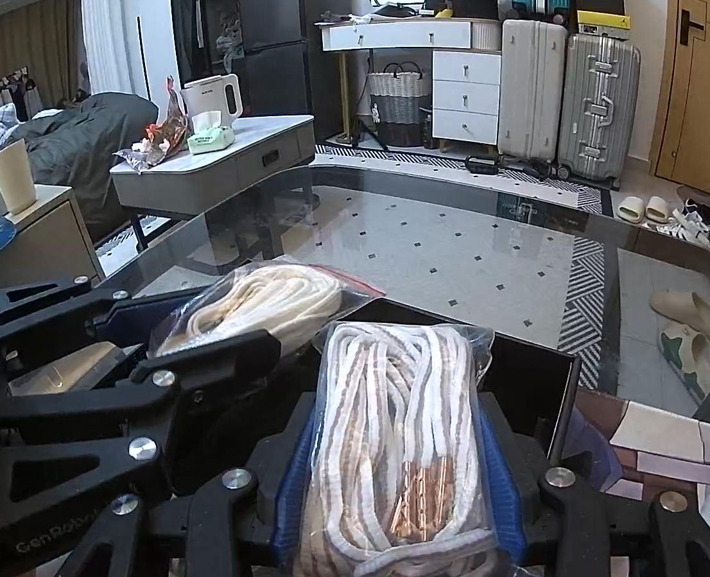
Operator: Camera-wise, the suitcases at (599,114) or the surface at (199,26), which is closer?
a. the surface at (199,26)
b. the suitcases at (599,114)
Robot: b
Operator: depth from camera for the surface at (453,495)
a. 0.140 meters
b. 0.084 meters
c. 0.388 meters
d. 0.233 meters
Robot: b
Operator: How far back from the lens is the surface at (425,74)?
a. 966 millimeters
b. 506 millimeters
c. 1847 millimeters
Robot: c
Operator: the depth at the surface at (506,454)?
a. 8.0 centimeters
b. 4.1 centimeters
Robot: a
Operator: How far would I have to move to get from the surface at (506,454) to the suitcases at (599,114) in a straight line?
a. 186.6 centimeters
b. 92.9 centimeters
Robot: a
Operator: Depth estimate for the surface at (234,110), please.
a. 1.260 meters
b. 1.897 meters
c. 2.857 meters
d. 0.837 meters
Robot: a
